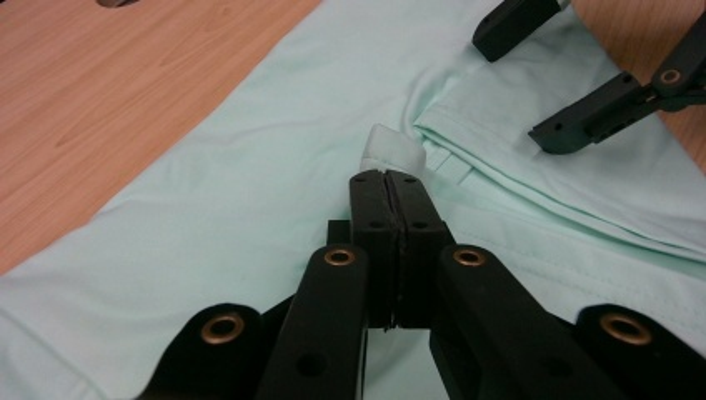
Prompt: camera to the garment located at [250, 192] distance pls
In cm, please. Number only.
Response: 16.9

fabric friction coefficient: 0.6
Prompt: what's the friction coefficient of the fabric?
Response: 0.6

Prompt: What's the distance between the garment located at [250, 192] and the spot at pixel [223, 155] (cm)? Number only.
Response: 2.8

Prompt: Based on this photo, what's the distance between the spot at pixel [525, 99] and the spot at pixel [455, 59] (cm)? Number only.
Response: 4.5

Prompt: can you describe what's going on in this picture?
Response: a black gripper with its jaws closed is holding a bit of pale mint-green fabric that's spread over a wood-grain surface. another black gripper reaches in from the upper right with its jaws open, near a folded part of the fabric.

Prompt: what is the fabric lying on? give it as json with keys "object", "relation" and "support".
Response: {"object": "fabric", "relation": "on", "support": "wood-grain table"}

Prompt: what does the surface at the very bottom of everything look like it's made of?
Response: wood, or a wood-look laminate

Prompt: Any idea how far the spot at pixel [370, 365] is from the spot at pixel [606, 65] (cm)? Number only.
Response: 19.3

